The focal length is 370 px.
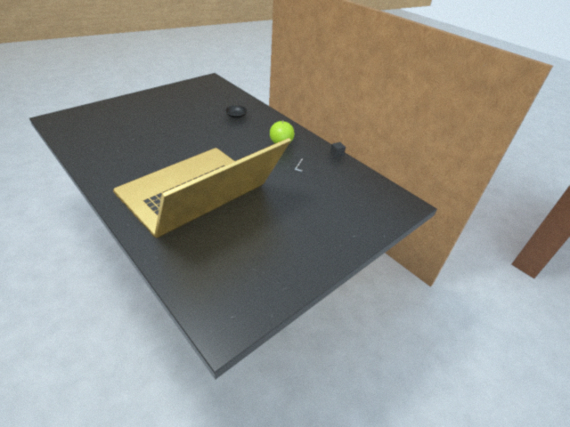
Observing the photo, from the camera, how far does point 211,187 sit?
835 mm

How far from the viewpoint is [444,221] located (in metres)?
1.46

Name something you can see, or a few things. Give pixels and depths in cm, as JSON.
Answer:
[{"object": "laptop", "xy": [198, 190], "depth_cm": 80.3}, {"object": "bowl", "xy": [236, 111], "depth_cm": 139.2}]

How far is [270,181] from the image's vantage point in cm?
109.6

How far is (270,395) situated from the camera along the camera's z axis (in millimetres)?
1264

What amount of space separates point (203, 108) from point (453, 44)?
875mm

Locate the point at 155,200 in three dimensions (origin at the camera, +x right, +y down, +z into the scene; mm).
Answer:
(-341, -34, 982)

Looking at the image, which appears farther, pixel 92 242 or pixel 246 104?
pixel 92 242

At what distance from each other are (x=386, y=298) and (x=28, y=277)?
150.3 centimetres

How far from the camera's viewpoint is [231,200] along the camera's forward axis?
101.4 centimetres

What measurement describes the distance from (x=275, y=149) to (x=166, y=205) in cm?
28.8

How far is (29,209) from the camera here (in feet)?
6.04

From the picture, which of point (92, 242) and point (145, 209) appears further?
point (92, 242)

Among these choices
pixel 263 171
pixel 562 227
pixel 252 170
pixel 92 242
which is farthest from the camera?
pixel 92 242

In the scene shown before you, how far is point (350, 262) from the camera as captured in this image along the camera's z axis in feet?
2.90

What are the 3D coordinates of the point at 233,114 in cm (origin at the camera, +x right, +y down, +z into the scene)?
(-18.9, -36.7, 137.6)

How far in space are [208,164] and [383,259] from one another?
100.9 cm

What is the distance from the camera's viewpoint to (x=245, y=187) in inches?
39.11
